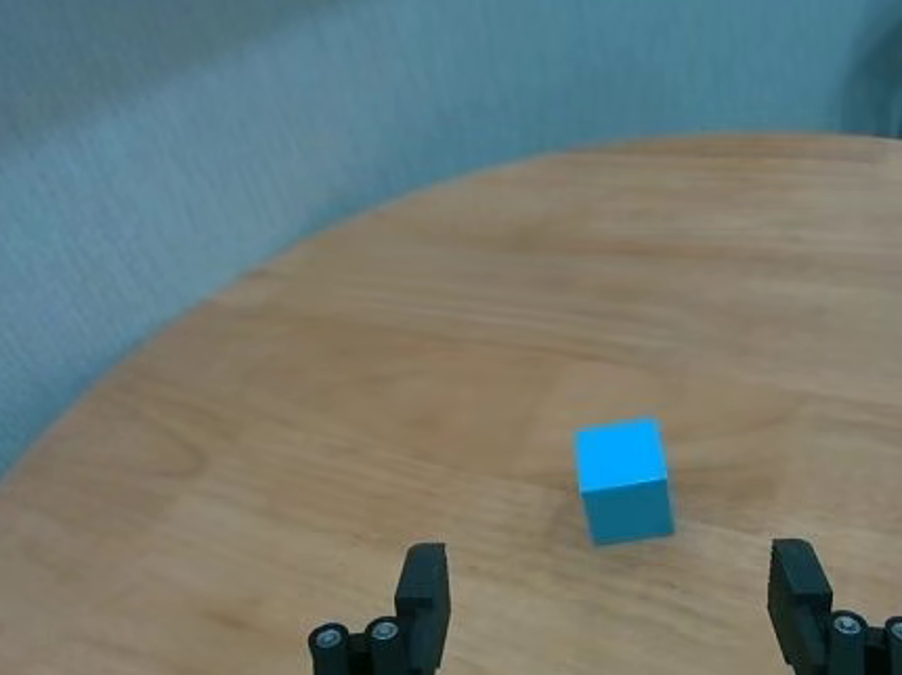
- For my lab report, what is the width of the light blue cube at (x=619, y=458)? Reply in plain English.
- Probably around 3.0 centimetres.
- How far is the light blue cube at (x=619, y=458) from me, looking through this camera? Reply in plain English.
- 28.6 centimetres, roughly.
